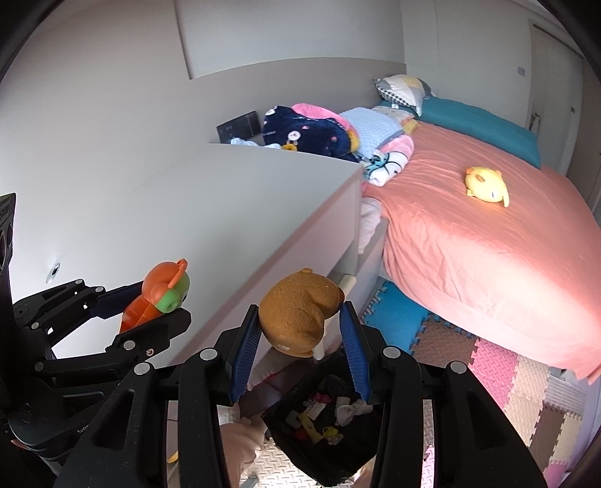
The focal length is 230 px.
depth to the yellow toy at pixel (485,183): 25.9 inches.
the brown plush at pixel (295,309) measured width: 1.3 inches.
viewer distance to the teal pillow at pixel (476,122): 44.2 inches.
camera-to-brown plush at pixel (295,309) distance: 4.1 inches.
